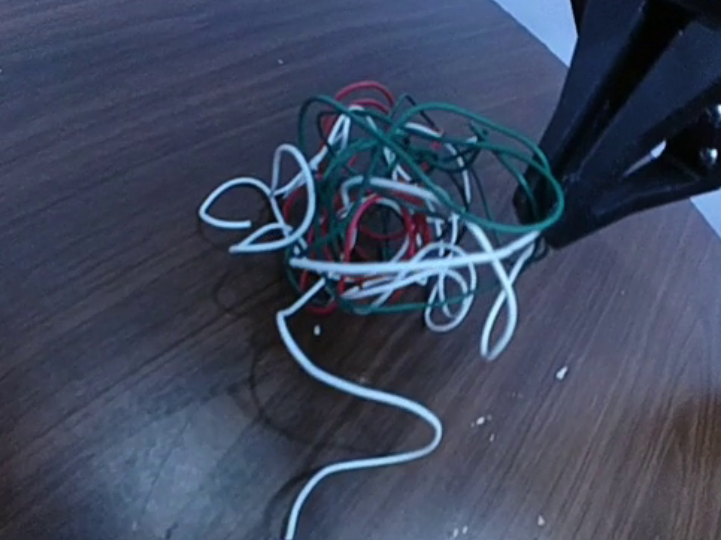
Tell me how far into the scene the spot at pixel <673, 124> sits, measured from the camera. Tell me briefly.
11.0cm.

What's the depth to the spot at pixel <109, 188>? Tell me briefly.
17.8cm, roughly.

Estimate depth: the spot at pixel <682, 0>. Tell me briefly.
I'd say 10.9cm.

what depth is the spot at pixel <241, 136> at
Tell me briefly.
22.1cm or so.

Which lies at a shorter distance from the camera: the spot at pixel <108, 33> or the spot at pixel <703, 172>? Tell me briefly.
The spot at pixel <703, 172> is nearer.

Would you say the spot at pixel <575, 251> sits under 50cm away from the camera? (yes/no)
yes

